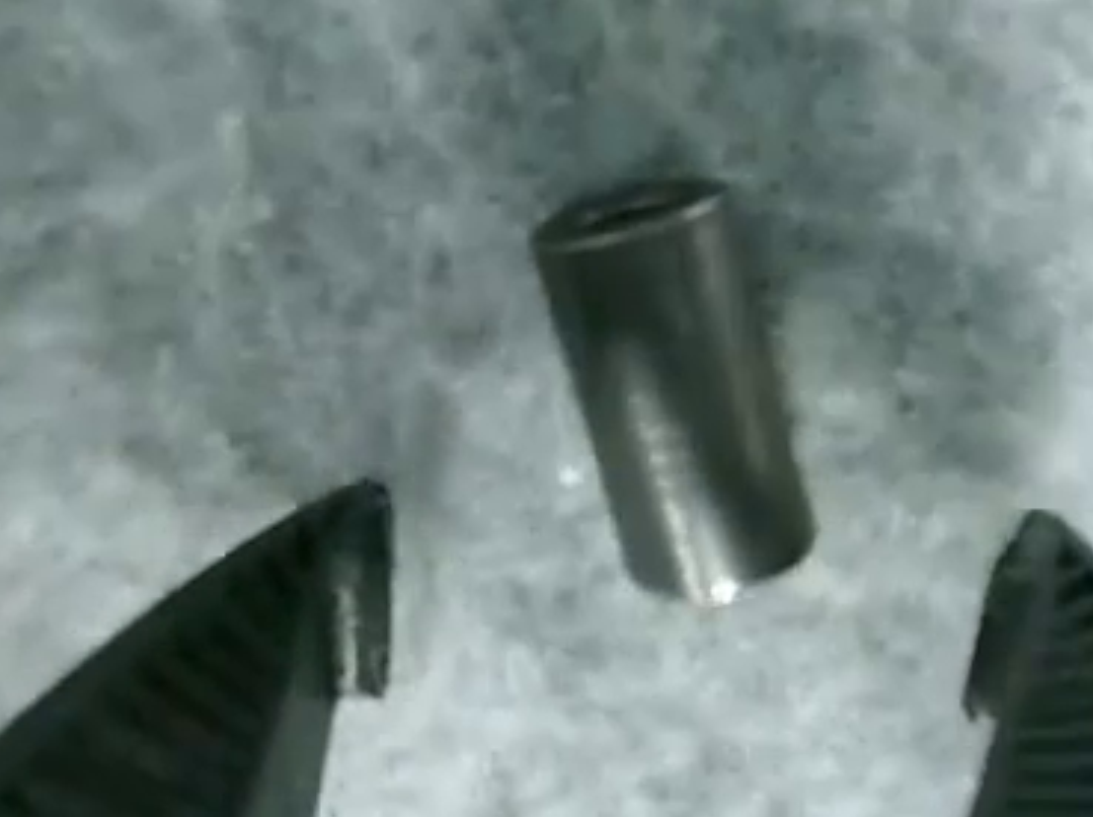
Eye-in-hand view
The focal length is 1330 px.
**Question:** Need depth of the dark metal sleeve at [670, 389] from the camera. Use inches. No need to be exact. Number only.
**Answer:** 4

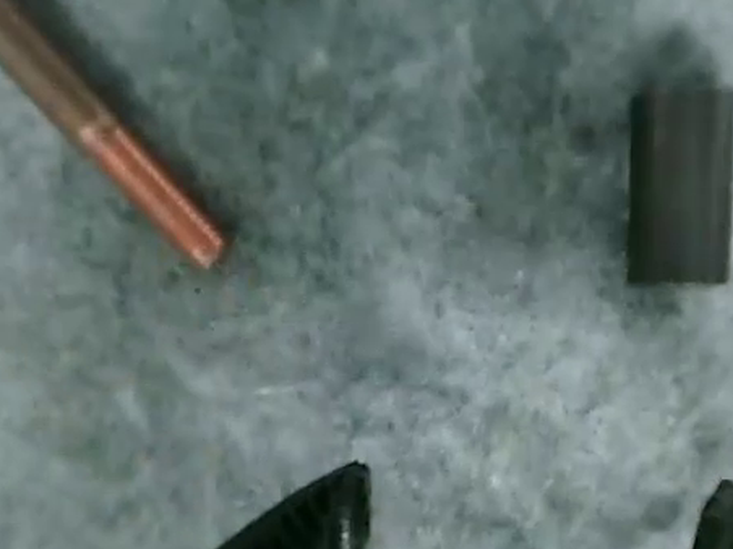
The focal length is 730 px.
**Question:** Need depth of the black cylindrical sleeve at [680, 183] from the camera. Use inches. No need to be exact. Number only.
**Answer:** 5

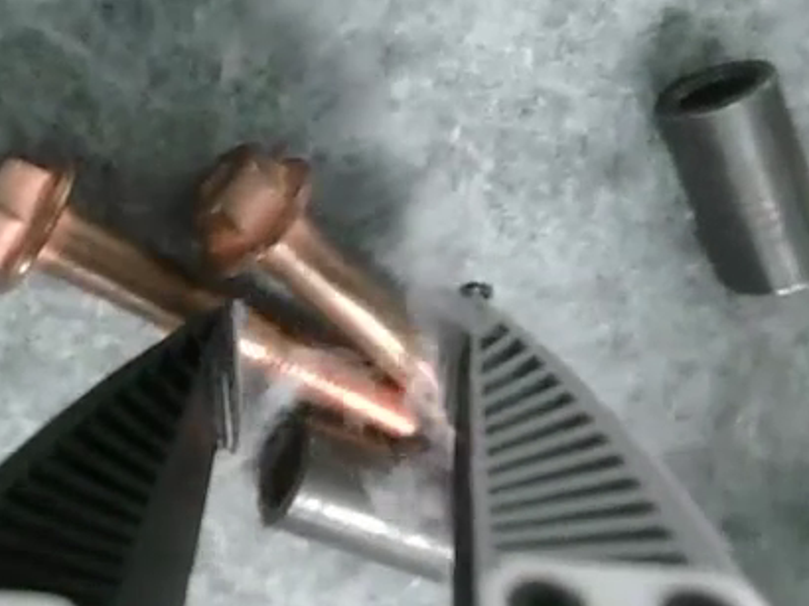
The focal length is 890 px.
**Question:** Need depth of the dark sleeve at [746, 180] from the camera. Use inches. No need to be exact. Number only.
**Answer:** 5

